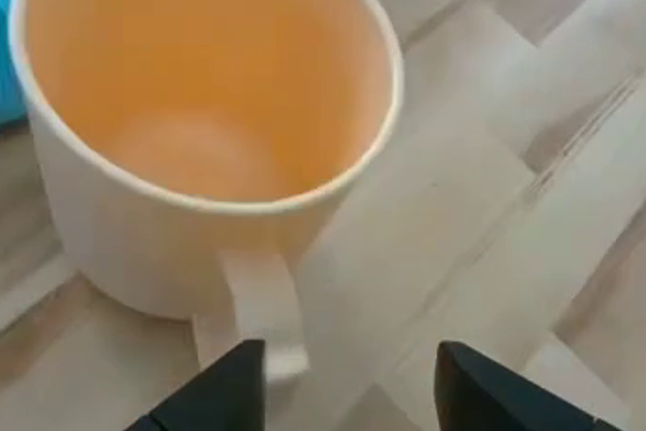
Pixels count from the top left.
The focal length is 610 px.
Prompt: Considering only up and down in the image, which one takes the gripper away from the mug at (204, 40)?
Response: down

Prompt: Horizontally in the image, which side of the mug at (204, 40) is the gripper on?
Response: right

